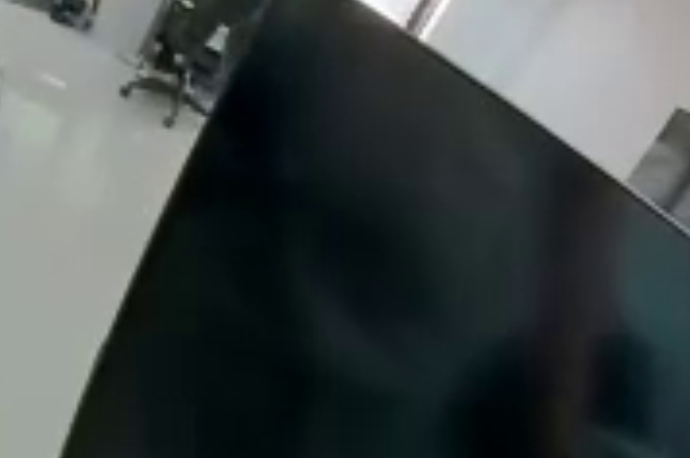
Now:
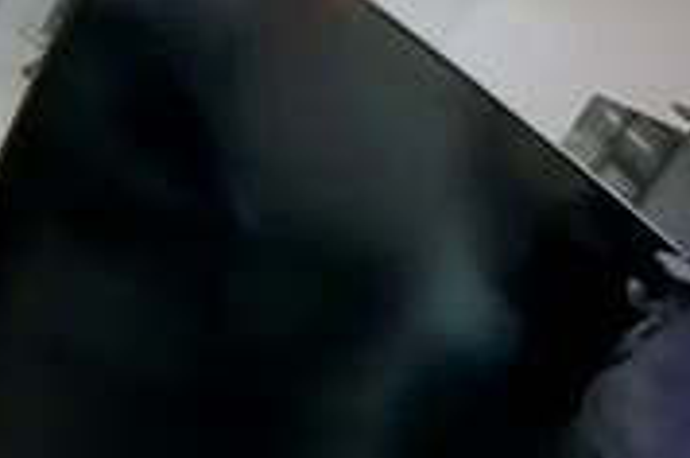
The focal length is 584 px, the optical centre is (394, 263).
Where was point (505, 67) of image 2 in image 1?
[585, 89]
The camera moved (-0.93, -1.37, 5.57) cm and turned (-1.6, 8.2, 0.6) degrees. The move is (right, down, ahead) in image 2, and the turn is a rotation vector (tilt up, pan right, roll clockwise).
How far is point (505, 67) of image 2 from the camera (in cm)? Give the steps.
Match in image 1: (585, 89)
Lens distortion: too large to triangulate
Depth by eye ≈ 417.0 cm
